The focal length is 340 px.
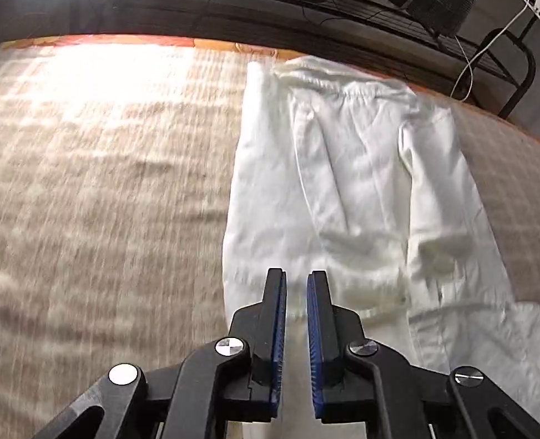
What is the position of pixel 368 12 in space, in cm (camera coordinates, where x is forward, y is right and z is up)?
(90.0, 29.9, 64.5)

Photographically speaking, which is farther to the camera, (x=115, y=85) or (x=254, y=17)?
(x=254, y=17)

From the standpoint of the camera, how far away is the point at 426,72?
1192 millimetres

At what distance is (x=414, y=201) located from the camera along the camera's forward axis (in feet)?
0.87

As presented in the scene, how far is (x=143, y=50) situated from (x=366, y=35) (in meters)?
1.05

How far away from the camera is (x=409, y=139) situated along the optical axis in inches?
11.77

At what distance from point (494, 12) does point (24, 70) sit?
62.34 inches

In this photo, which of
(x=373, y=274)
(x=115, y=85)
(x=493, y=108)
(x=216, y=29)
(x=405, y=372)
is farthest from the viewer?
(x=493, y=108)

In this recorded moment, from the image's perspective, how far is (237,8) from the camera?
1.00 meters

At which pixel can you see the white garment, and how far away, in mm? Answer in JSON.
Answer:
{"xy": [349, 187], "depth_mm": 264}

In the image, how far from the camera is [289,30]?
1065 mm

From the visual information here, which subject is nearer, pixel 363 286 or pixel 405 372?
pixel 405 372

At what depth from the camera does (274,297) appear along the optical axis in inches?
4.23

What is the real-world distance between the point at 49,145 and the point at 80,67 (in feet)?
0.39

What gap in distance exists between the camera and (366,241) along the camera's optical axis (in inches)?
9.20

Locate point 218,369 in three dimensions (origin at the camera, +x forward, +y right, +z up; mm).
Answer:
(73, -12, -35)

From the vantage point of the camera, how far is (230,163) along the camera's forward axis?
0.27 m

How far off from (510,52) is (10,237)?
4.979 feet

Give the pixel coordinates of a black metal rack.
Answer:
(349,10)

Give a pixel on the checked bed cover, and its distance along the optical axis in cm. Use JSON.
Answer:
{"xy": [44, 187], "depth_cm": 22.0}
